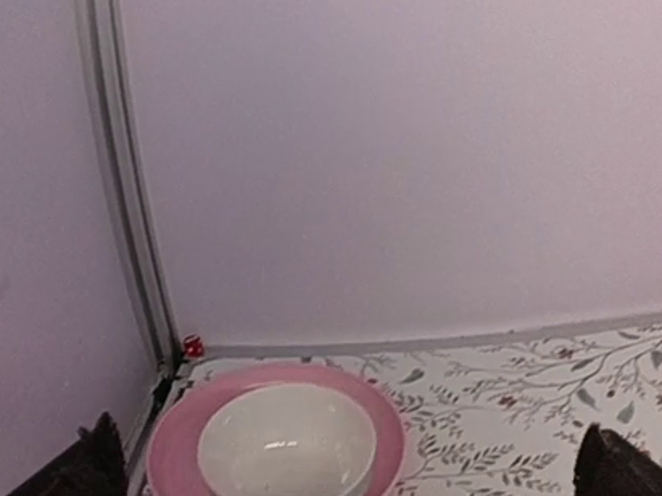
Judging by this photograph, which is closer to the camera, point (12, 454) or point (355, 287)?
point (12, 454)

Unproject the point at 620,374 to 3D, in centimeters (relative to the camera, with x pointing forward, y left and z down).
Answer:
(45.5, -26.7, 12.3)

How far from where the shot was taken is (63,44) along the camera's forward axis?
39.9cm

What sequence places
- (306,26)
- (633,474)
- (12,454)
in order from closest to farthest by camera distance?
(633,474) → (12,454) → (306,26)

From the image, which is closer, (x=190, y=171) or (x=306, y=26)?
(x=306, y=26)

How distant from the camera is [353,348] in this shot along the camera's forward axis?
0.545 m

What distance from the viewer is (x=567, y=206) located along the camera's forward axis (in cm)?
49.5

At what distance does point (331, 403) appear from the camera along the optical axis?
37.6 centimetres

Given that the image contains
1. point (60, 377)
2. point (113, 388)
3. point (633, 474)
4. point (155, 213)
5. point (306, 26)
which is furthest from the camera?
point (155, 213)

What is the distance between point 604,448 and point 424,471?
338 millimetres

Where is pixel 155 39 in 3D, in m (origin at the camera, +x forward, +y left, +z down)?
(0.449, 0.159, -0.183)

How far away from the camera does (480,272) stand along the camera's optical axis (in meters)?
0.529

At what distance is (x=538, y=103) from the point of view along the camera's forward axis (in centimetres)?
45.4

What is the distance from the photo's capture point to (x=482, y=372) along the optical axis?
490mm

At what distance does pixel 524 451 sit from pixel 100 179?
1.425ft

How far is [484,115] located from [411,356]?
23.8 cm

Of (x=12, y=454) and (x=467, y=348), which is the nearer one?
(x=12, y=454)

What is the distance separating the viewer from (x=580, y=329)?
1.727ft

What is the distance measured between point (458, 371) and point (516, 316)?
10.2 centimetres

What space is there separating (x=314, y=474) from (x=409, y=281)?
9.01 inches

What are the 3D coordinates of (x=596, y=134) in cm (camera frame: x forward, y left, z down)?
(46.2, -24.8, -10.2)

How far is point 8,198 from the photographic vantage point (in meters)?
0.337

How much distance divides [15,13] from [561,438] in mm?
529
